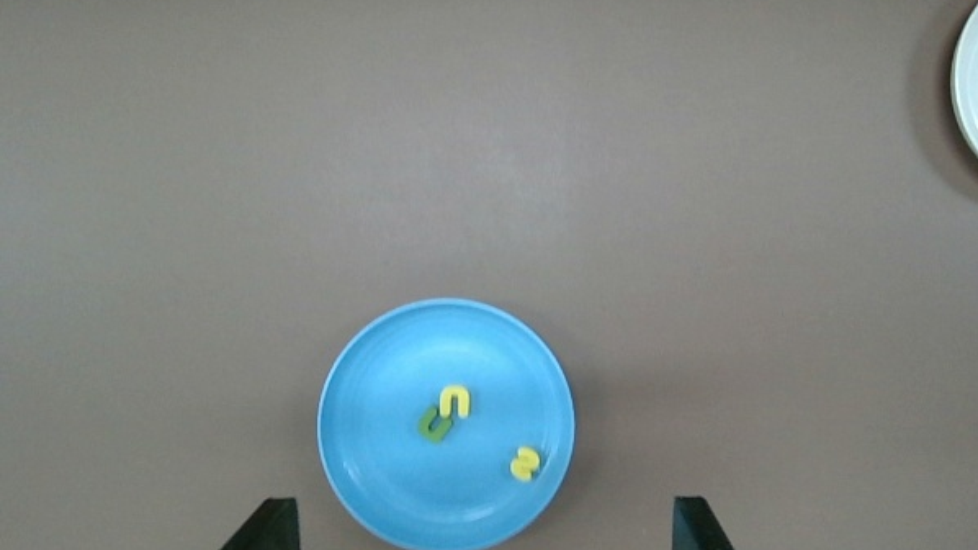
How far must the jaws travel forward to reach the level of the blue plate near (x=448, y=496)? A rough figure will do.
13 inches

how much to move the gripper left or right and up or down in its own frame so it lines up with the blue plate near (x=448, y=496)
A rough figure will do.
2 inches left, then 6 inches down

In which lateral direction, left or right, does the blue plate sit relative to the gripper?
Left

